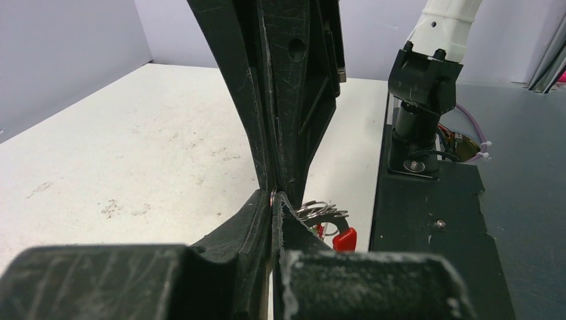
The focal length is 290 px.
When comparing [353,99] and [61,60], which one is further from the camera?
[61,60]

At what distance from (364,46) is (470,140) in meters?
0.351

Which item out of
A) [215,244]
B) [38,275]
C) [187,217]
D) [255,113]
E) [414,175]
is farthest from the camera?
[414,175]

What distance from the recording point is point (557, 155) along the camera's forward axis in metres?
0.438

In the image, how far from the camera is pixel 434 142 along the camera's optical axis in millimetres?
468

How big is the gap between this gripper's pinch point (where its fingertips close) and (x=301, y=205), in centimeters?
1.8

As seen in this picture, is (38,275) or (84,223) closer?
(38,275)

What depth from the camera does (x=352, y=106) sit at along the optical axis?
59.2 cm

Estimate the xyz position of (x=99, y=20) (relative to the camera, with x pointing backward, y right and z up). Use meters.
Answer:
(-0.737, -0.471, 0.371)

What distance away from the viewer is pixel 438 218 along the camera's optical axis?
1.176ft

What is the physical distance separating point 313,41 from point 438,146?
1.345ft

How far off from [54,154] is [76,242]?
0.248 m

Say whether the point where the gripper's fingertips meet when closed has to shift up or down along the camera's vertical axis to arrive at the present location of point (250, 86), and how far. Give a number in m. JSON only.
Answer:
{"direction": "up", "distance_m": 0.055}

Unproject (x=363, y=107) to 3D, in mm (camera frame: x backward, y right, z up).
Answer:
(-586, 167, 114)

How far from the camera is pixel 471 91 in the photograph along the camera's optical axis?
2.014 feet

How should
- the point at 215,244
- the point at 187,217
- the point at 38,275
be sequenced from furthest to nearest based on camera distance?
1. the point at 187,217
2. the point at 215,244
3. the point at 38,275

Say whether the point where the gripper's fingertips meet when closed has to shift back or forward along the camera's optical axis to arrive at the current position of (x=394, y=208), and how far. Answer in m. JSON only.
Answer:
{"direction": "forward", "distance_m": 0.227}

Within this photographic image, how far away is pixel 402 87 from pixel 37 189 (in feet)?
1.884

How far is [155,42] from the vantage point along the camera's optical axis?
885 mm

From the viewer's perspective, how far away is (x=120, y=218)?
39.0 centimetres

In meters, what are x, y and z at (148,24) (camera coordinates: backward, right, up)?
(-0.853, -0.397, 0.416)

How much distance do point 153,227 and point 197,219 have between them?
0.057 m

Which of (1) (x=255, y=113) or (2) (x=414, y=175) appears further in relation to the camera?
(2) (x=414, y=175)

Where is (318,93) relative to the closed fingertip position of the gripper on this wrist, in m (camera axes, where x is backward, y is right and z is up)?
(-0.015, 0.026, 0.057)

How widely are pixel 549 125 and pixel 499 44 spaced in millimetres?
215

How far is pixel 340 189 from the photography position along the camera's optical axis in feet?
1.350

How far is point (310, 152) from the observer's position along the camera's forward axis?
0.163m
